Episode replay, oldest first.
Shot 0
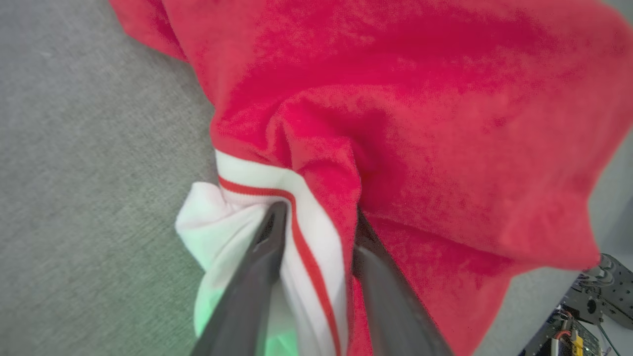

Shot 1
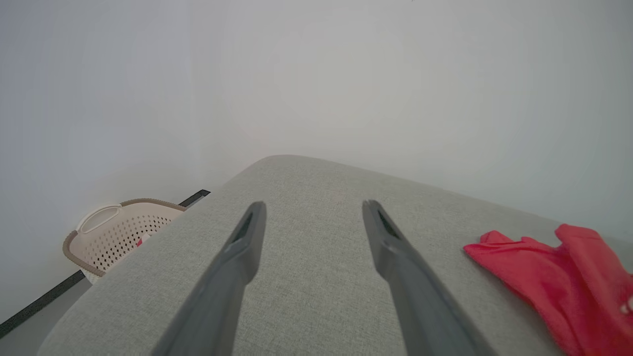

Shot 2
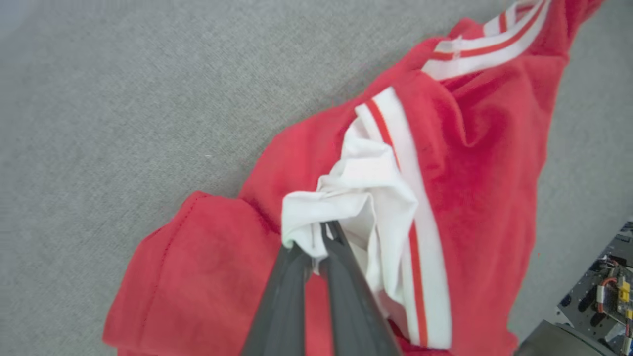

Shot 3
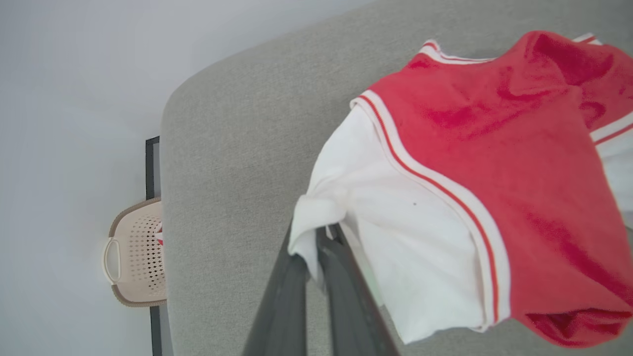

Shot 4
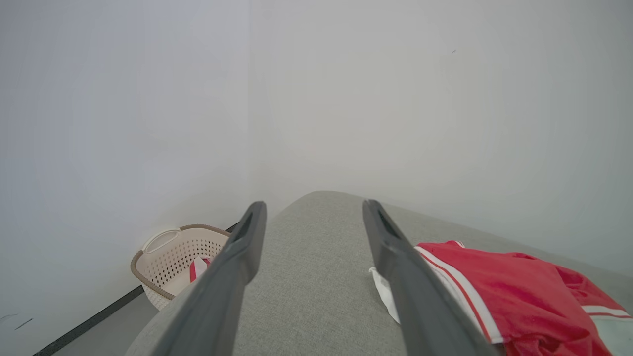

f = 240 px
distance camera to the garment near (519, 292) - 9.1 inches
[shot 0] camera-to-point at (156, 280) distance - 3.8 inches
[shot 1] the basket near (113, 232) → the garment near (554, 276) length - 33.6 inches
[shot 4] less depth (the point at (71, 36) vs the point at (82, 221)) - the point at (71, 36)
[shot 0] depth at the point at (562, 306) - 5.6 inches
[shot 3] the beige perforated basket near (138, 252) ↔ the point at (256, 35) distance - 25.8 inches
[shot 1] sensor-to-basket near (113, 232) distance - 24.0 inches
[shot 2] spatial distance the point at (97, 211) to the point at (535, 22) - 12.7 inches
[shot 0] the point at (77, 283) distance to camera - 3.6 inches
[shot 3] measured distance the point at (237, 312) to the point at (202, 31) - 17.1 inches
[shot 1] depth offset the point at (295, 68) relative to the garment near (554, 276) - 15.0 inches
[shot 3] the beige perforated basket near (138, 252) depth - 26.1 inches
